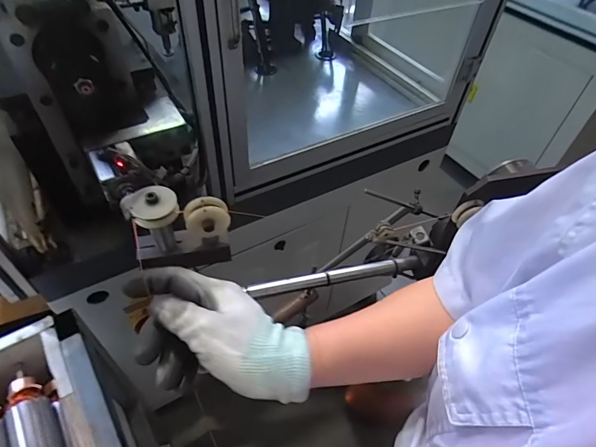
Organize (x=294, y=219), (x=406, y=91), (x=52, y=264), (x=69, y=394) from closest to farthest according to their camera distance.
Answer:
(x=69, y=394), (x=52, y=264), (x=294, y=219), (x=406, y=91)

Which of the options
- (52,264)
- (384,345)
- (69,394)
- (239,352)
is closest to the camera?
(239,352)

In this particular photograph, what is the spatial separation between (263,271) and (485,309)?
2.265ft

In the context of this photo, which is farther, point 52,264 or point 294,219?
point 294,219

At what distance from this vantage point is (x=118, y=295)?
2.409 ft

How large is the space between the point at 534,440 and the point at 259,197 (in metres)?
0.62

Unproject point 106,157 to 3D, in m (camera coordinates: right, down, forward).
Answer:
(-0.248, -0.086, 0.509)

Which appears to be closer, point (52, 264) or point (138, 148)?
point (138, 148)

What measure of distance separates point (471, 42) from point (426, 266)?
541 millimetres

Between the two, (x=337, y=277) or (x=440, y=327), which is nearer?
(x=440, y=327)

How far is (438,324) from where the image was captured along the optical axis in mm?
346

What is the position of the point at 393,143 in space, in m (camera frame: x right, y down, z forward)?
(0.219, -0.185, 0.900)

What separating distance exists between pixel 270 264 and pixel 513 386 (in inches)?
28.52

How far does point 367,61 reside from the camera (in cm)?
116.3

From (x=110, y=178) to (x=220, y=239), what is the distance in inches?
8.15

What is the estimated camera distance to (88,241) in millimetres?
654

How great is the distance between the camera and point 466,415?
9.64 inches

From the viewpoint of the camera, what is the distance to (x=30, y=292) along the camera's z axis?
2.042ft

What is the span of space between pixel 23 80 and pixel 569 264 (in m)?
0.62

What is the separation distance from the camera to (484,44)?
83.2 centimetres

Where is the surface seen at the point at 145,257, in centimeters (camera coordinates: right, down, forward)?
(-14.2, 3.2, 36.5)

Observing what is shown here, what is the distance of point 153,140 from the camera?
56.2 centimetres

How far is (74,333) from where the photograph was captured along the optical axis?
57.5 centimetres
